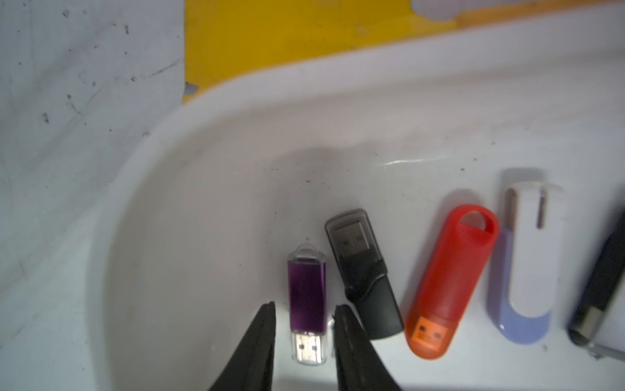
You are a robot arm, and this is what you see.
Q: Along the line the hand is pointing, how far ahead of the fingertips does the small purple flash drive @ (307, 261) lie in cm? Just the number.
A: 1.5
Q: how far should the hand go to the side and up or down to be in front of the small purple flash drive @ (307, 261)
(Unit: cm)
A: 0.1 left / 1.6 up
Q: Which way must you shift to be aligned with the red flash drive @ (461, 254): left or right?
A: right
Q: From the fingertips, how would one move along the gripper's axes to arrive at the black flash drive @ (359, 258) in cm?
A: 2.2 right / 2.1 up / 1.1 forward
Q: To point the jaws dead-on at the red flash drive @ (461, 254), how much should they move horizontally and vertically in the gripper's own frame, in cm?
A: 6.1 right / 2.7 up
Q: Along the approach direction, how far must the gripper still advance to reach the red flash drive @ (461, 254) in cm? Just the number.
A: 0.6
